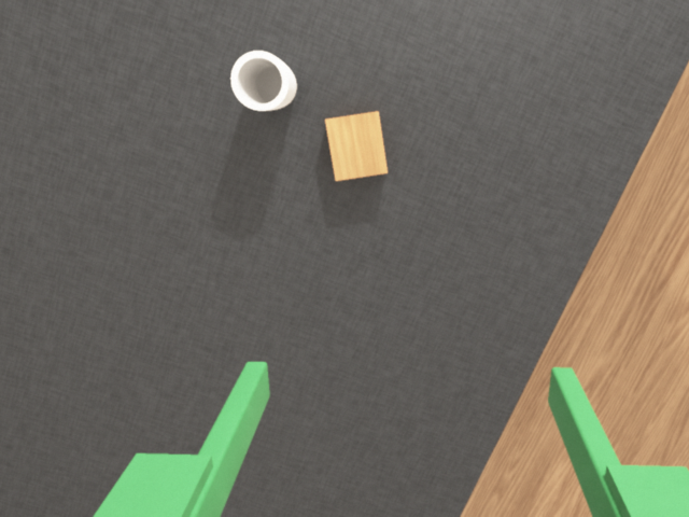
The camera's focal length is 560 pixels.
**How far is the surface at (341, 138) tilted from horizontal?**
roughly 0 degrees

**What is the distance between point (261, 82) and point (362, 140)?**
roughly 8.5 cm

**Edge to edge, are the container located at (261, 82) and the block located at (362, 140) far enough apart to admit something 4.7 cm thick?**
no

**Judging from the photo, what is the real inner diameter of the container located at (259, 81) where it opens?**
roughly 2.8 cm

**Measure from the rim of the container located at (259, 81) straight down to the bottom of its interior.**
roughly 5.5 cm

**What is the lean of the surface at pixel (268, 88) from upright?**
roughly 90 degrees

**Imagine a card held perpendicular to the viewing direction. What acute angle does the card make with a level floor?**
roughly 15 degrees

